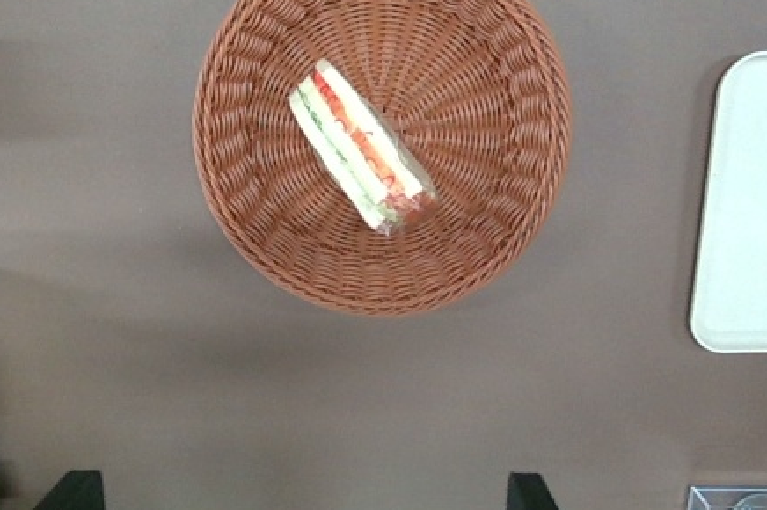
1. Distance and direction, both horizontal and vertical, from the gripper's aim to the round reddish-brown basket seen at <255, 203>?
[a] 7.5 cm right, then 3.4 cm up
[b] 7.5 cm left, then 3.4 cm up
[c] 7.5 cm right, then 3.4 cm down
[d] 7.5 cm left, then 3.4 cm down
b
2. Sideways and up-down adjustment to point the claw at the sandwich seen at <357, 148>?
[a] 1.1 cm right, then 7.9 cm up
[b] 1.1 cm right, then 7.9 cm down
a
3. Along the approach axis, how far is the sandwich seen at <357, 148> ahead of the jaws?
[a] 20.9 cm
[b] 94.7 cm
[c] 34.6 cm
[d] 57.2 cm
c
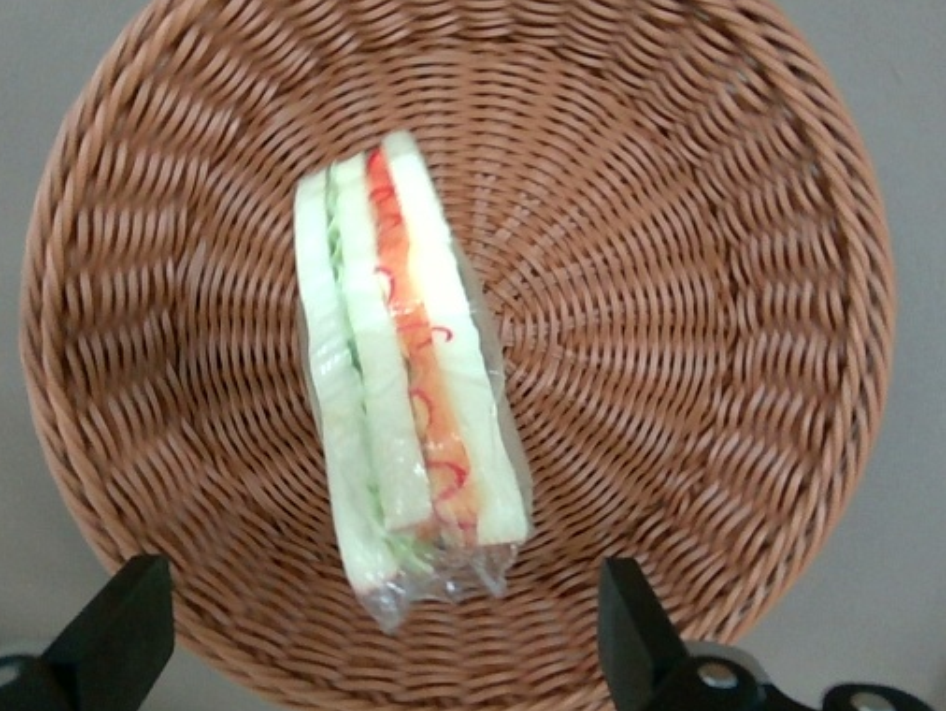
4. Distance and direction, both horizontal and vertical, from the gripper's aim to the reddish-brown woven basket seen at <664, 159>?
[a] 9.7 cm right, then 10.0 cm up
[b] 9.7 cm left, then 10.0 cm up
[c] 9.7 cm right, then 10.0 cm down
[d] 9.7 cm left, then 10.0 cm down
a
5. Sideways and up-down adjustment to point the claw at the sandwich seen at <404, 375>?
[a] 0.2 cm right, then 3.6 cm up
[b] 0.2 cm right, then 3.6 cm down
a
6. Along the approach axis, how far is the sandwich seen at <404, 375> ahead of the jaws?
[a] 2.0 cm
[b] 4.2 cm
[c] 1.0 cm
b
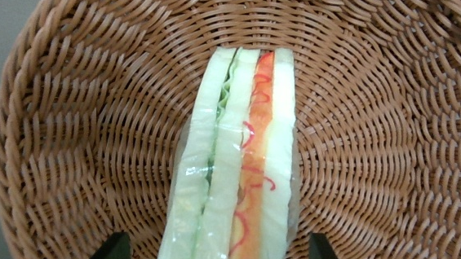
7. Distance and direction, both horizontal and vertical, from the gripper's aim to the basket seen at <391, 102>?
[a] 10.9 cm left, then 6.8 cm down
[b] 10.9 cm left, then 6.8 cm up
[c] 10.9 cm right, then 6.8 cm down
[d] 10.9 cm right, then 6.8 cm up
d
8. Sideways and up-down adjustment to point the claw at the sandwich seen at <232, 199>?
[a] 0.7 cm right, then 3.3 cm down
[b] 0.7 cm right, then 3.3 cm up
b
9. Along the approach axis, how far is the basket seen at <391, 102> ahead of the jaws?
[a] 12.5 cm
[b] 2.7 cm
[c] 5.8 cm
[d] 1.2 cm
c
